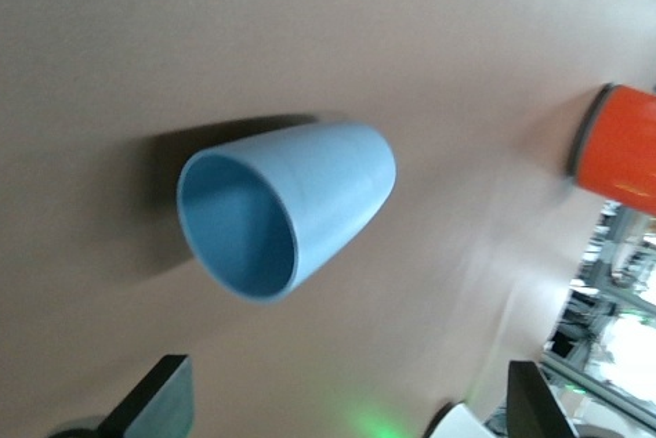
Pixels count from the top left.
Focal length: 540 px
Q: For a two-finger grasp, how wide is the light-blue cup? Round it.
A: The light-blue cup: about 7 cm.
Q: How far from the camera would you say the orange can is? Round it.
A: Looks like 77 cm.
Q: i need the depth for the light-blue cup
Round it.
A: Around 29 cm.
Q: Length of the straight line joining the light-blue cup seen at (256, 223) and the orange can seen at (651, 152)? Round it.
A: I get 67 cm.
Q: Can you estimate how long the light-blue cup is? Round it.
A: I'd guess 12 cm.
